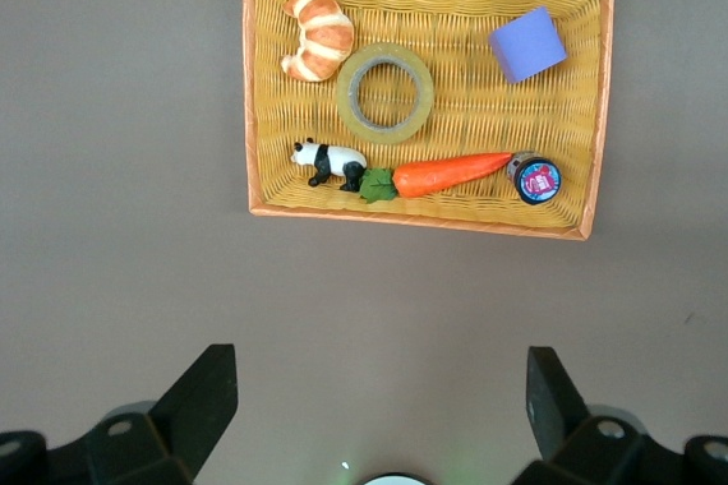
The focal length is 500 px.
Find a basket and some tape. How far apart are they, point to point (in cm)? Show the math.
Basket: at (441, 12), depth ~ 58.2 cm
Tape: at (376, 55), depth ~ 55.8 cm
Gap across the image ~ 9.5 cm
Depth gap = 58.2 - 55.8 = 2.4 cm
Distance = sqrt(gap across the image**2 + depth gap**2) = sqrt(9.5**2 + 2.4**2) = 9.8 cm
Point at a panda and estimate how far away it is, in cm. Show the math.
Position in the image: (330, 158)
Opposite edges: (292, 157), (361, 175)
Size in pixels = sqrt((361 - 292)**2 + (175 - 157)**2) = 71 px
Physical size ~ 8.6 cm
Depth = focal length * physical size / size in pixels = 500 * 8.6 / 71 = 60.6 cm
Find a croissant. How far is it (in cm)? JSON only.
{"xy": [327, 33], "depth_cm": 54.5}
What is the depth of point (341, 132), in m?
0.613
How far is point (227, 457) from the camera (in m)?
0.697
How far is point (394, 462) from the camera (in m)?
0.688
